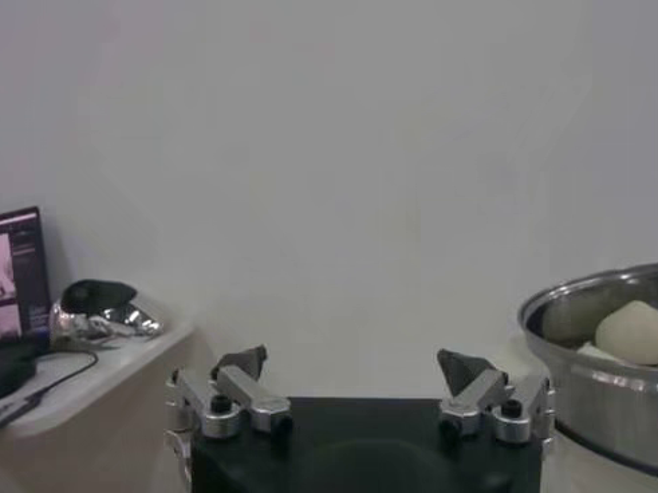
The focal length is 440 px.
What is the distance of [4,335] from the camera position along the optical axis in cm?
75.5

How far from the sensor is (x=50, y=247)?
797 millimetres

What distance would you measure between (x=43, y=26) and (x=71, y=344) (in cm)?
55.0

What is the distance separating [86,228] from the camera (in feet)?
2.581

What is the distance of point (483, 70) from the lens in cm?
67.5

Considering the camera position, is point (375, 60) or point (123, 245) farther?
point (123, 245)

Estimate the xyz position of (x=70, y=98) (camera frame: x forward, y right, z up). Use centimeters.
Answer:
(77.4, -45.0, 25.7)

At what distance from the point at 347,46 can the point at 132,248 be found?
499 millimetres

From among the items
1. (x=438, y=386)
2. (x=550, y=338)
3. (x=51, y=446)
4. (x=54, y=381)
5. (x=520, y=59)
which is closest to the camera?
(x=550, y=338)

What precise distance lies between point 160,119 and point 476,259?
0.572m

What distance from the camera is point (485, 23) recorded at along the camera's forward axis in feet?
2.197

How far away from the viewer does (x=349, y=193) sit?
71.7 cm

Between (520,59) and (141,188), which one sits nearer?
(520,59)

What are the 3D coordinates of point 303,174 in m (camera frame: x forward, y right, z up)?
(0.726, -0.041, 0.116)

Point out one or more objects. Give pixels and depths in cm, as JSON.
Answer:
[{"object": "steamer", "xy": [657, 389], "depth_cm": 25.7}]

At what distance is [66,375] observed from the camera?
0.553 m

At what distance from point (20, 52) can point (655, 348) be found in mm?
1024

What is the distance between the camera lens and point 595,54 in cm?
64.9
